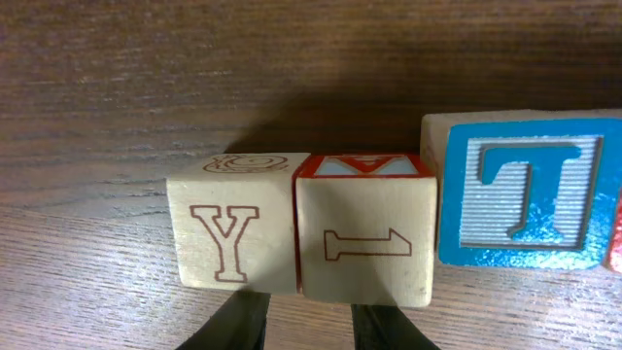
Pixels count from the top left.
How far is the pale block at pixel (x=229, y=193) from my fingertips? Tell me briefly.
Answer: Roughly 1.6 in.
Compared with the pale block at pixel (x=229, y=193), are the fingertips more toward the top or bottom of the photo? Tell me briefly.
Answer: The fingertips are closer to the bottom edge than the pale block at pixel (x=229, y=193).
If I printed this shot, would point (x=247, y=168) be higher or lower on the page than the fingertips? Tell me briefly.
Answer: In the shot, point (x=247, y=168) appears higher than the fingertips.
